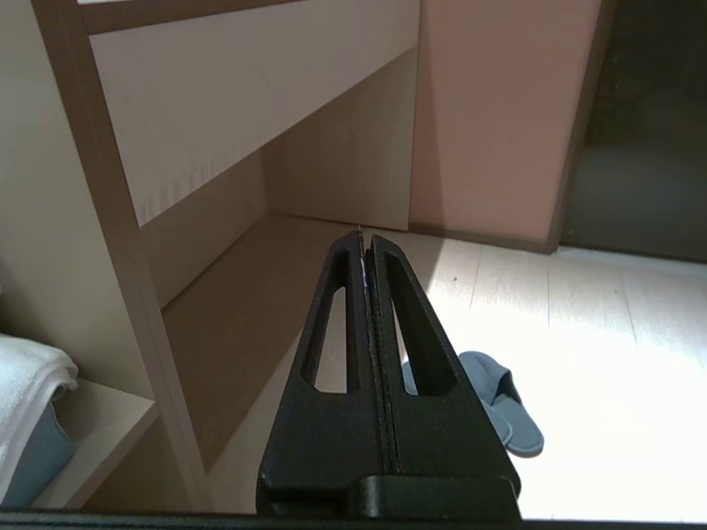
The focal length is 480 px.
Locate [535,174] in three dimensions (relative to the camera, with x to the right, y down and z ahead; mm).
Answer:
(529, -265, 1437)

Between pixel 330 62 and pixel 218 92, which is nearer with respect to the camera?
pixel 218 92

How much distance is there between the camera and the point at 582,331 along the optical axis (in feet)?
4.01

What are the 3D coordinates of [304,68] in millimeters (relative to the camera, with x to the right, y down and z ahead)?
(-68, -272, 658)

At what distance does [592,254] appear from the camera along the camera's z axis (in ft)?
5.05

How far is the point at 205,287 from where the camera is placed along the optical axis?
1359 millimetres

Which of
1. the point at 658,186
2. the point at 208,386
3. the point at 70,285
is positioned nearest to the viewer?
the point at 70,285

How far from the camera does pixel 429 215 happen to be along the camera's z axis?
1604mm

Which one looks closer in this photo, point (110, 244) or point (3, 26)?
point (3, 26)

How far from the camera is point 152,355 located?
441 millimetres

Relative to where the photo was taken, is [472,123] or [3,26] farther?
[472,123]

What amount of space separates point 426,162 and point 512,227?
0.34 metres

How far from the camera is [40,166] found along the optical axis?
339 millimetres

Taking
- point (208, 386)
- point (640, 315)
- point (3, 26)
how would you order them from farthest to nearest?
point (640, 315), point (208, 386), point (3, 26)

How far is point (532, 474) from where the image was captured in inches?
34.31

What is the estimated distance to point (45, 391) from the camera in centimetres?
35.0

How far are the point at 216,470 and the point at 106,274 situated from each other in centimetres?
61.0

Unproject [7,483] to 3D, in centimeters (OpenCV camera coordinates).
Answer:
(-24.1, 15.3, 31.2)

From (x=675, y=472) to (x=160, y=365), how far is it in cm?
91.9

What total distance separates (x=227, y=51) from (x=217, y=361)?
0.79m

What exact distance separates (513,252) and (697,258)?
518 mm

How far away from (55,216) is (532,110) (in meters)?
1.29

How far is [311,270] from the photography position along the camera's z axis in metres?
1.44
